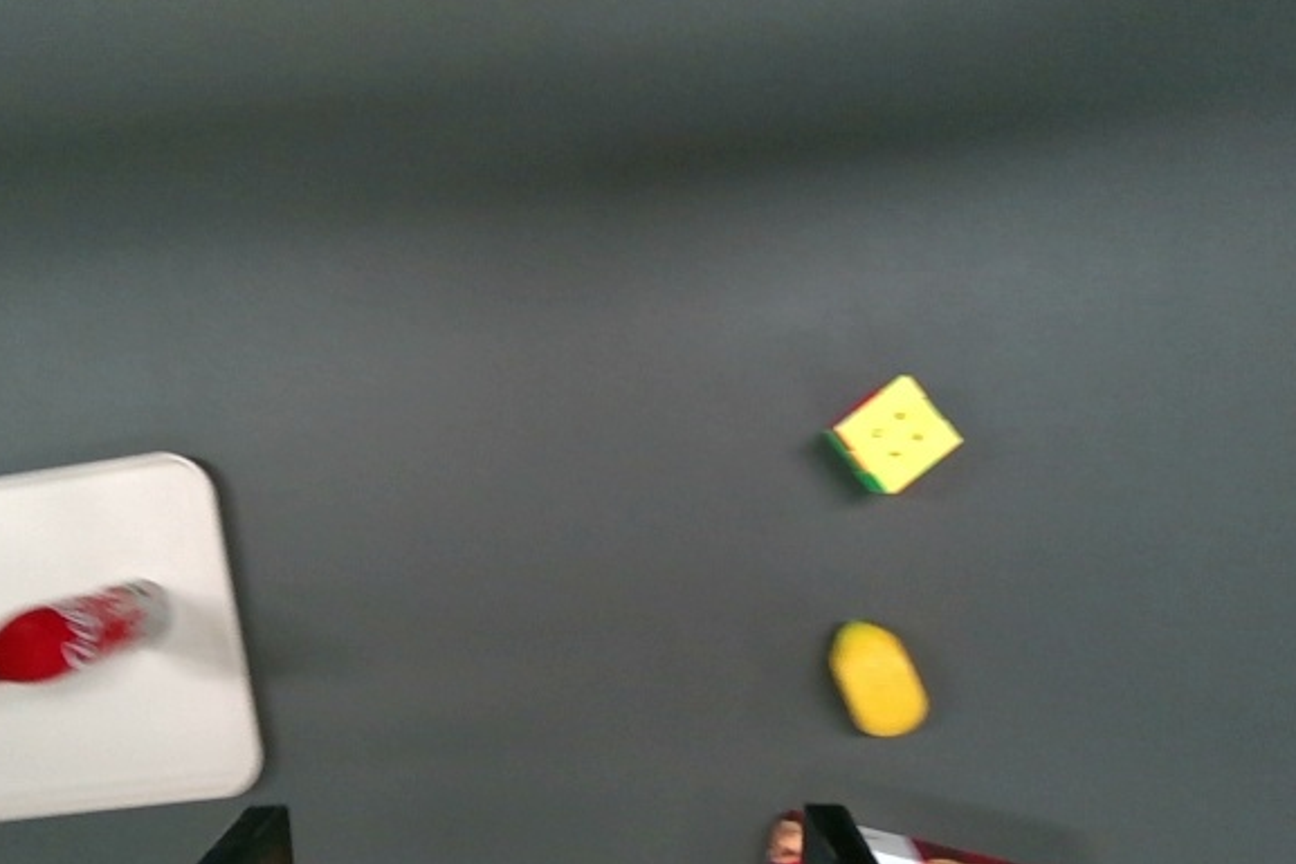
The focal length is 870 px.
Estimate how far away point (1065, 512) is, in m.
0.599
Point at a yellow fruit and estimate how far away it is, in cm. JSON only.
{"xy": [879, 678], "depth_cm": 57.4}
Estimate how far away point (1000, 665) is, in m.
0.610
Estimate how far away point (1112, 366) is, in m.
0.589
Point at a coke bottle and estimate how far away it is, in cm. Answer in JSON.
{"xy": [39, 642], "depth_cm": 51.1}
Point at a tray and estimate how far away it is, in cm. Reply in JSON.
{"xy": [133, 748], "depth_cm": 66.9}
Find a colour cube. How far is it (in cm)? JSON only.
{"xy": [897, 436], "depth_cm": 57.7}
